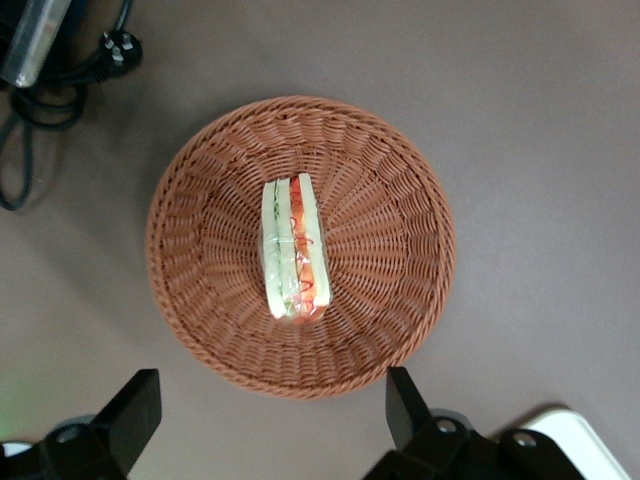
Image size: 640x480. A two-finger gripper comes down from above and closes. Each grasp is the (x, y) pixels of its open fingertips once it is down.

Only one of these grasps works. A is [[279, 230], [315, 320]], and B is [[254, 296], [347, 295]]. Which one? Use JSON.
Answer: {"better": "B", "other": "slips"}

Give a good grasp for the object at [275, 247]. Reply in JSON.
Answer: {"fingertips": [[256, 276], [332, 260]]}

